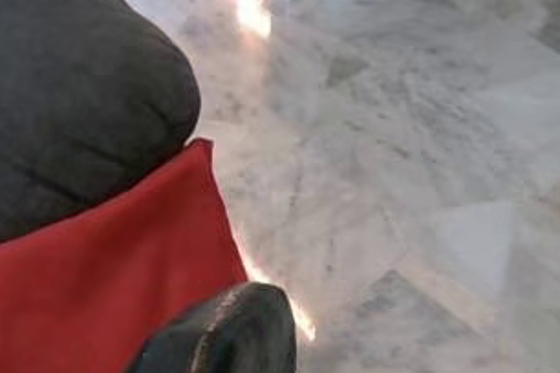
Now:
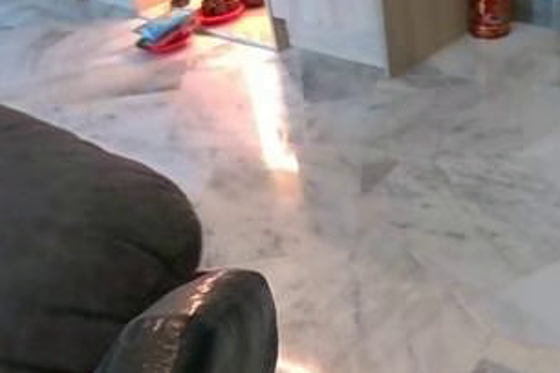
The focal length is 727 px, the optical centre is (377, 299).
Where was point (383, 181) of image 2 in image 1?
[349, 80]
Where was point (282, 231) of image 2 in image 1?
[243, 99]
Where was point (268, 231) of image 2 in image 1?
[229, 95]
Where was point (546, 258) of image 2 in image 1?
[473, 197]
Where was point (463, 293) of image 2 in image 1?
[393, 206]
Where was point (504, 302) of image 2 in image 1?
[425, 225]
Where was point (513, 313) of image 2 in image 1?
[430, 237]
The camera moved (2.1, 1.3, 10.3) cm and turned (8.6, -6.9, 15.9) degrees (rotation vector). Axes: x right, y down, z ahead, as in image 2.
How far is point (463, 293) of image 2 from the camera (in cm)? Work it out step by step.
Same point in image 1: (393, 206)
Lens distortion: small
With the camera's turn undone = (393, 206) rotated by (-8.6, 6.9, -15.9) degrees = (469, 301)
Shift in y = 301 - 293 = 8 px, too small to triangulate
Estimated depth ≈ 109.4 cm
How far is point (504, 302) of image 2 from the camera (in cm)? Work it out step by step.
Same point in image 1: (425, 225)
Lens distortion: small
With the camera's turn undone = (425, 225) rotated by (-8.6, 6.9, -15.9) degrees = (505, 310)
Shift in y = 310 - 302 = 8 px, too small to triangulate
Estimated depth ≈ 106.8 cm
